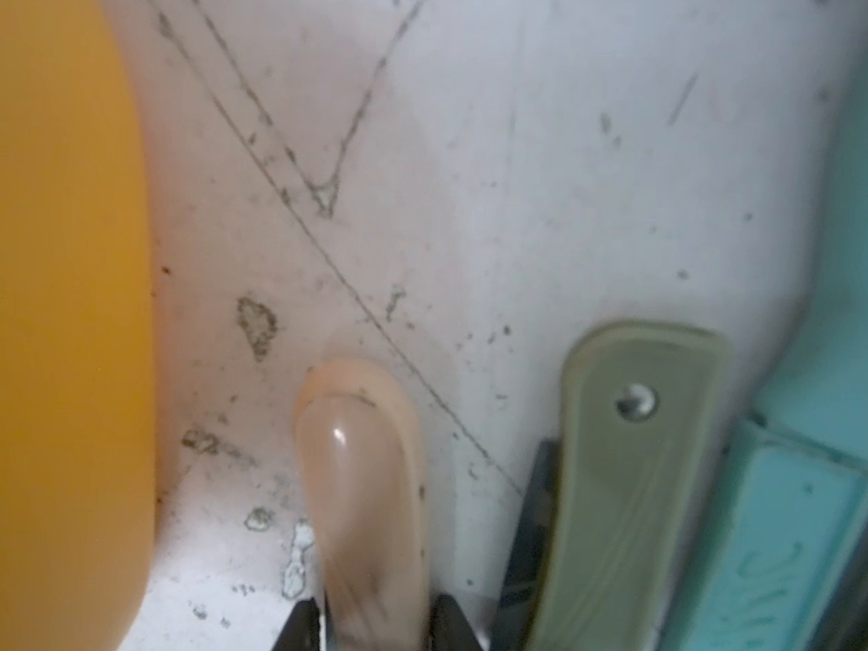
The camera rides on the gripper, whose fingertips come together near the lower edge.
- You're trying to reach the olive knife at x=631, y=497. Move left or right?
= right
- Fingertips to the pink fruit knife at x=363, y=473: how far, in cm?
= 3.8
